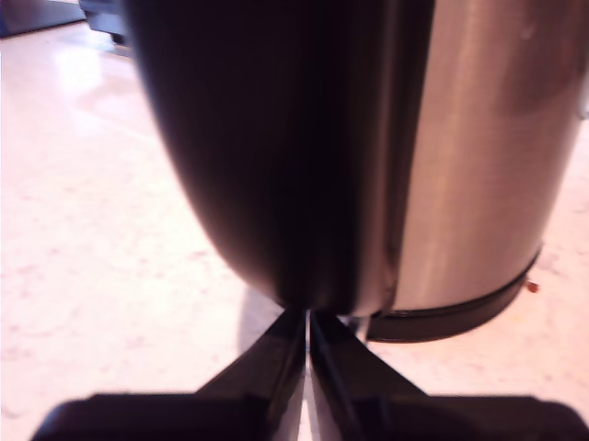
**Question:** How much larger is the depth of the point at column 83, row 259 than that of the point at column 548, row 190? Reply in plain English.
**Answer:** The distance from the camera to the point at column 83, row 259 exceeds that to the point at column 548, row 190 by 3 inches.

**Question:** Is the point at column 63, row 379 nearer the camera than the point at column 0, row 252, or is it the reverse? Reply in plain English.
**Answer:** Between the point at column 63, row 379 and the point at column 0, row 252, the one more in the foreground is the point at column 63, row 379.

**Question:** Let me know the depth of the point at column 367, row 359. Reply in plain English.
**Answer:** The point at column 367, row 359 lies at roughly 4 inches from the camera.

